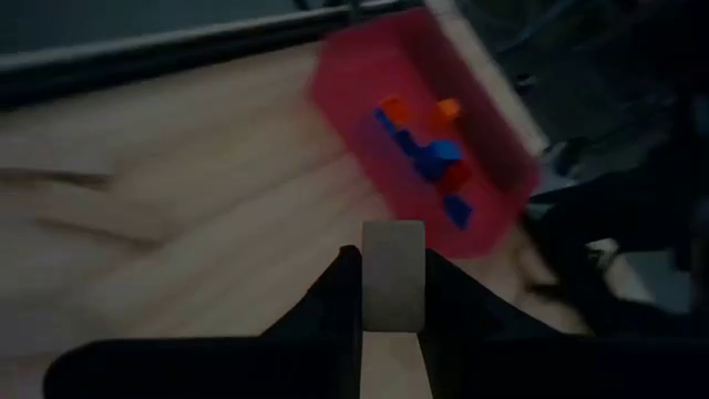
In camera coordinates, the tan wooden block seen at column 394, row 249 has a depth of 8.6 cm.
